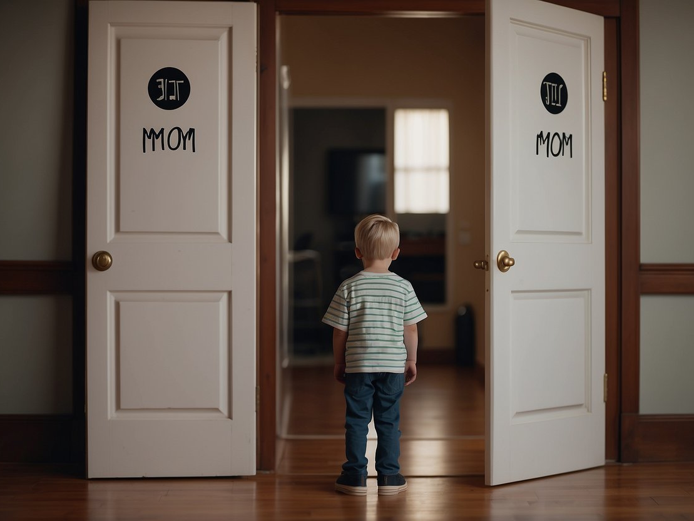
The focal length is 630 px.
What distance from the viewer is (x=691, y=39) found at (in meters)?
2.87

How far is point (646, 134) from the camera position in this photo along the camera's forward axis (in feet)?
9.39

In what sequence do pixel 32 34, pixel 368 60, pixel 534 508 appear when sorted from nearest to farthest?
pixel 534 508 → pixel 32 34 → pixel 368 60

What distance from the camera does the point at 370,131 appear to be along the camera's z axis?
7.98 metres

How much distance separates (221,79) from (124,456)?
1600mm

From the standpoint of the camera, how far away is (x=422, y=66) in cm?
576

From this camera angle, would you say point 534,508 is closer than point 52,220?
Yes

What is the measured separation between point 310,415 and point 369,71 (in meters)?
3.34

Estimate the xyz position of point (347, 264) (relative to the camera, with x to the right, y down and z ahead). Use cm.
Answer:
(1, 5, 757)

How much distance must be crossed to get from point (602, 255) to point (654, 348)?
514 millimetres

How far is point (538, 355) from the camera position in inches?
103

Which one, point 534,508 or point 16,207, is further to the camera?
point 16,207

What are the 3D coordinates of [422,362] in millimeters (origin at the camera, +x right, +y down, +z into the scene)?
(694, 938, 5764)

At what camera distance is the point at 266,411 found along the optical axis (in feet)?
8.94

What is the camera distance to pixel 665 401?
2.87m

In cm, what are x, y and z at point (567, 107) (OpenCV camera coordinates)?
(95, -66, 270)

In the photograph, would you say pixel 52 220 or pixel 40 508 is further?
pixel 52 220

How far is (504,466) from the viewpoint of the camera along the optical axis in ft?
8.22

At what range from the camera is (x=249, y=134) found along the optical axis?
2625 millimetres

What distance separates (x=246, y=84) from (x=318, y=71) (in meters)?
3.31

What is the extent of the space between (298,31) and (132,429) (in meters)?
4.23

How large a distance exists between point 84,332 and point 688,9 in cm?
308

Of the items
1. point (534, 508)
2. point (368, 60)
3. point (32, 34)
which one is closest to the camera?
point (534, 508)
